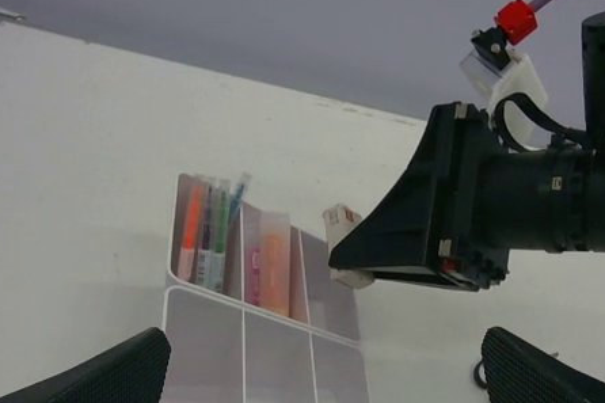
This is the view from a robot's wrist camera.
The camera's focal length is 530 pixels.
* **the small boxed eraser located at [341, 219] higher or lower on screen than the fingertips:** higher
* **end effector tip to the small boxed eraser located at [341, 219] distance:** 22 centimetres
